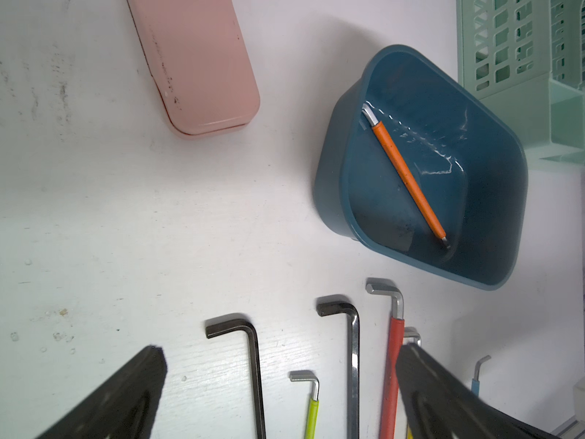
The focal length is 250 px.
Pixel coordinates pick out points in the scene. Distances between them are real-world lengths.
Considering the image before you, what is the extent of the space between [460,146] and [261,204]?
25.8 centimetres

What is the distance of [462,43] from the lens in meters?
0.344

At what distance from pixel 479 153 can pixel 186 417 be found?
39.8 cm

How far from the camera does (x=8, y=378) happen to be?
15.1cm

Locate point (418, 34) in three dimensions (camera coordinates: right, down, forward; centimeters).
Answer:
(15.5, -21.5, 31.0)

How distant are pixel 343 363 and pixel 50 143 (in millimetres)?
306

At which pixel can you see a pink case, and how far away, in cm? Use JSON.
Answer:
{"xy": [197, 65], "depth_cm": 17.3}

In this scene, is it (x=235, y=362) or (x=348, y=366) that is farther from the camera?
(x=348, y=366)

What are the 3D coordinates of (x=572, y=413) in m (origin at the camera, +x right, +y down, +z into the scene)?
(0.526, 0.342, 0.491)

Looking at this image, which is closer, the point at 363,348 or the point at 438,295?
the point at 363,348

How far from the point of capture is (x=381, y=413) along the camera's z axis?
11.25 inches

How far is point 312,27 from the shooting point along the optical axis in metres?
0.245

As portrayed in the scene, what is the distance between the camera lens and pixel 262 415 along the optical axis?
0.221 metres

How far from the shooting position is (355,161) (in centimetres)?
26.3

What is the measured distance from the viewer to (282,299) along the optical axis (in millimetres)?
232

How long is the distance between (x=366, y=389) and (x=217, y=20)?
0.355 metres

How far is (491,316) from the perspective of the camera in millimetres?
376

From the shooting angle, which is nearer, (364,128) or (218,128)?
(218,128)
